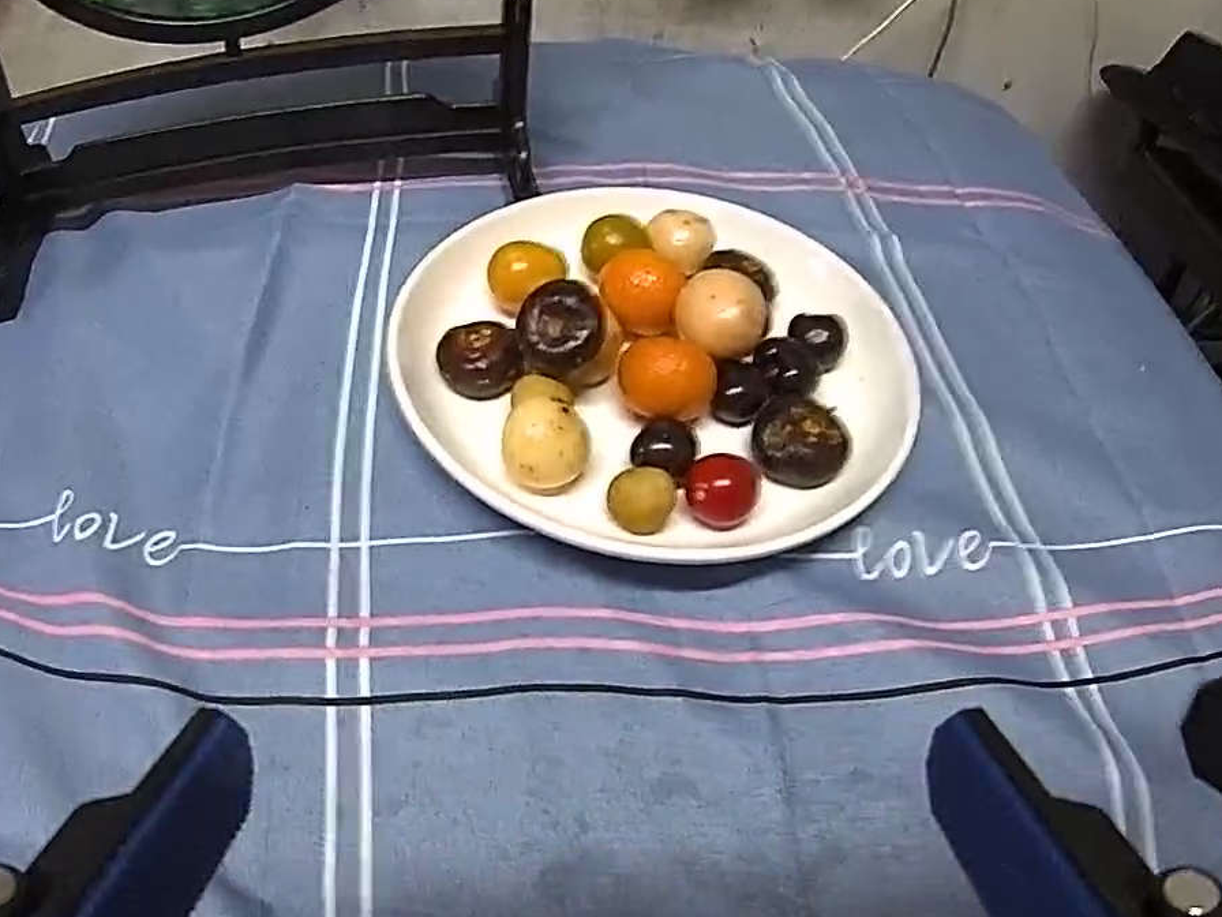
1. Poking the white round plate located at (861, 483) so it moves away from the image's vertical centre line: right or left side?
left
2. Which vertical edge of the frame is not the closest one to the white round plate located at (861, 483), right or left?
left
